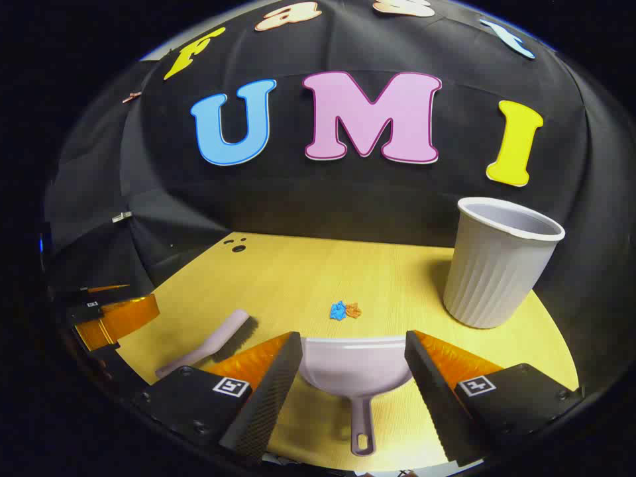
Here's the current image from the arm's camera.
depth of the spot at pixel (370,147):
46.9 cm.
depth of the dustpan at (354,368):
27.4 cm.
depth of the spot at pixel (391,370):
25.8 cm.
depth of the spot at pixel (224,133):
53.6 cm.
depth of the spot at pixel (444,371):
7.0 cm.
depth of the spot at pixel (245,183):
63.7 cm.
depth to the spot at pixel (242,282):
53.7 cm.
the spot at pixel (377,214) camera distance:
58.6 cm.
